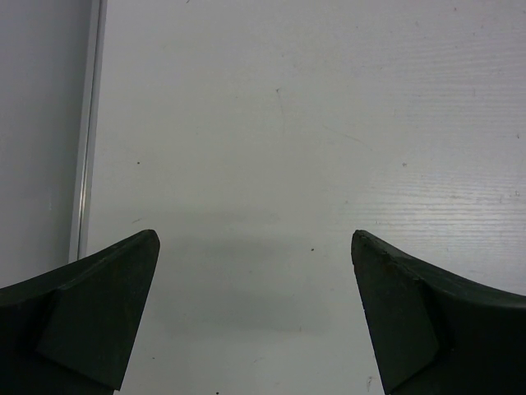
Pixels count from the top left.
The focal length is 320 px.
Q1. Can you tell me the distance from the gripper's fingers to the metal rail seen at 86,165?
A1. 24.2 cm

